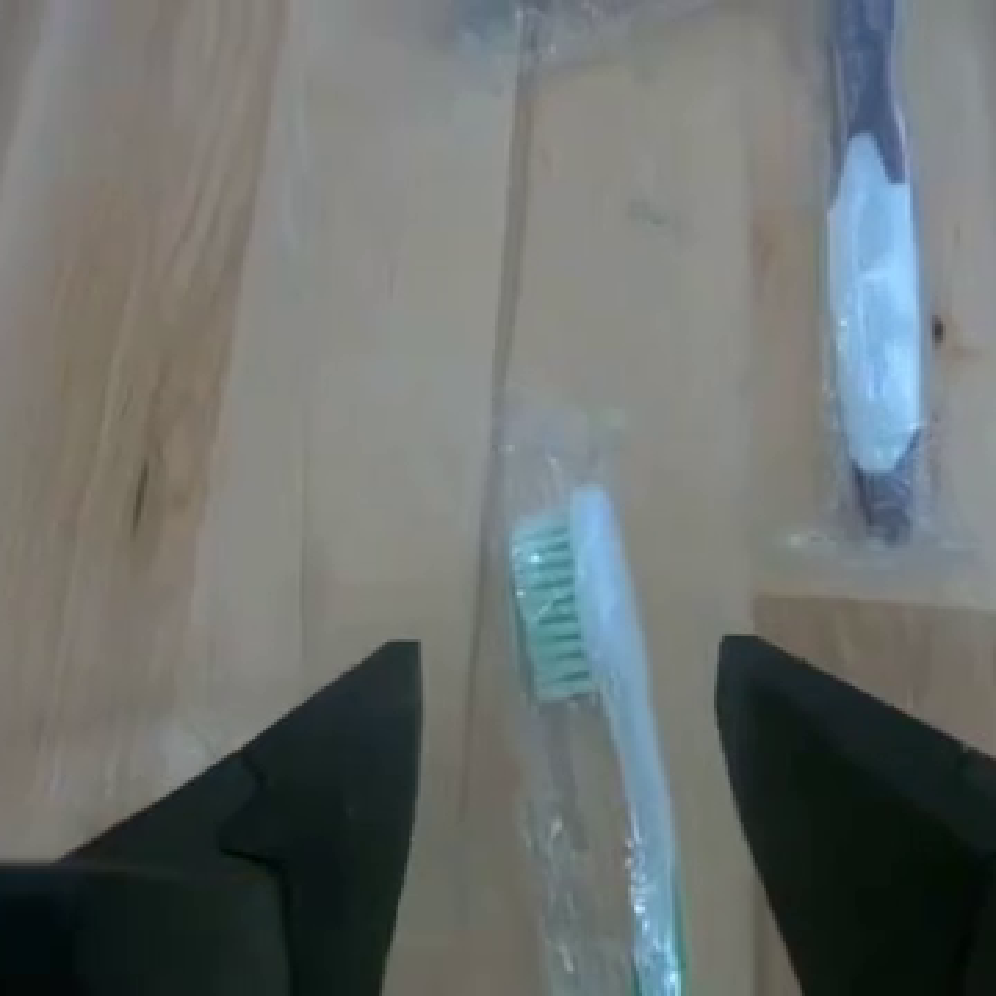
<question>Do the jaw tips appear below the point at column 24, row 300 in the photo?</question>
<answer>Yes.</answer>
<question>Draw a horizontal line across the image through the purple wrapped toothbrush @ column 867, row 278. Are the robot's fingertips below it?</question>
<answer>Yes.</answer>
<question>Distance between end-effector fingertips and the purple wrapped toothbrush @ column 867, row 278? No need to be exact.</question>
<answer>The gap is 9 cm.</answer>
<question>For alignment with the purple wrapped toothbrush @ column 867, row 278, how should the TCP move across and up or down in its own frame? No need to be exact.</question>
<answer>Move the gripper 5 cm right and 4 cm up.</answer>
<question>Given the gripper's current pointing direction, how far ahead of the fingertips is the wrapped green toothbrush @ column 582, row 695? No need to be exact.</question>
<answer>About 2 cm along the axis.</answer>
